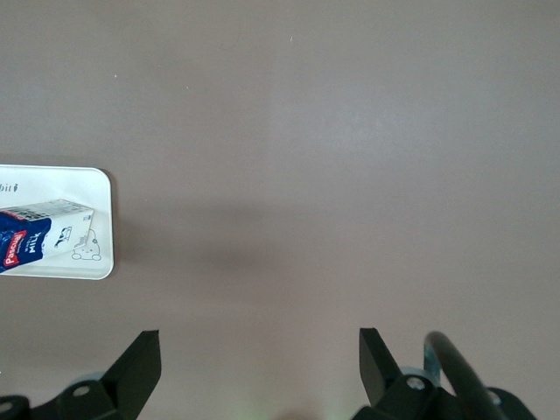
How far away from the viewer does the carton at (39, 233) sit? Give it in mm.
521 millimeters

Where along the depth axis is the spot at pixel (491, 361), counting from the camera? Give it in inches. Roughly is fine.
26 inches

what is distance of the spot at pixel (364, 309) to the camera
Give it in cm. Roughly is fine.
66 centimeters

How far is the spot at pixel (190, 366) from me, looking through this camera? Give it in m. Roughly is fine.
0.70 meters

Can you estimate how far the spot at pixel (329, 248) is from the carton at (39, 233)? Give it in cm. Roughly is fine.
48 centimeters

